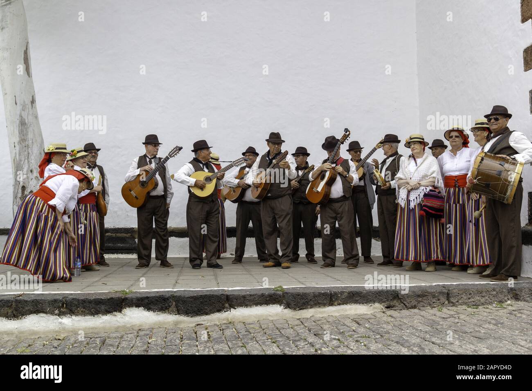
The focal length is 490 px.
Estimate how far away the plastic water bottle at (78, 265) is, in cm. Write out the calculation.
Opposite edges: (78, 256), (77, 276)
Actual span: about 26.6 cm
Span in pixels = sqrt((78 - 77)^2 + (276 - 256)^2) = 20 px
Distance = focal length * actual span / span in pixels = 490 * 26.6 / 20 = 651.7 cm
